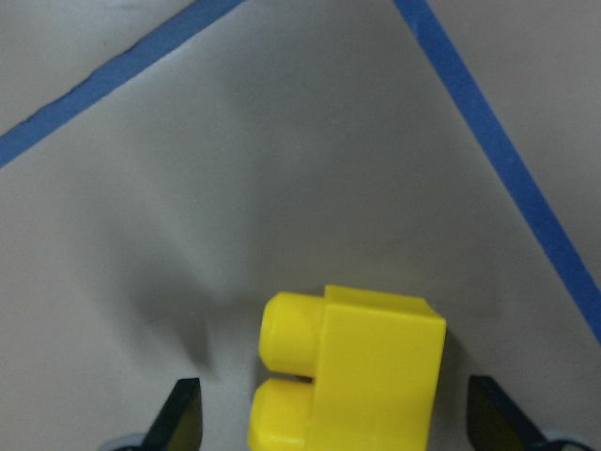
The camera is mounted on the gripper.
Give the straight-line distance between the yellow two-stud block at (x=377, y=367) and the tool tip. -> 3.9 centimetres
